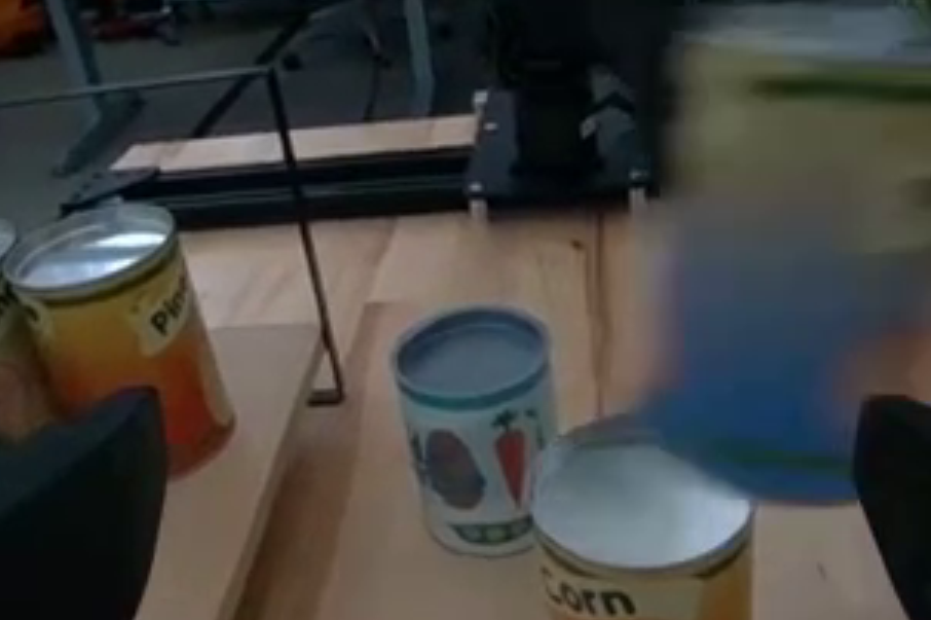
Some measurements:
Let me know the length of the blue-grey-topped can at <476, 377>. I need it in millimeters. 101 millimeters
Tell me how wide the blue-grey-topped can at <476, 377> is. I need it in millimeters. 59 millimeters
What's the distance from my viewpoint to the orange can at <100, 276> (millimeters)? 376 millimeters
How far away does the blue-grey-topped can at <476, 377> sit from the point where this was shot (millimeters)? 398 millimeters
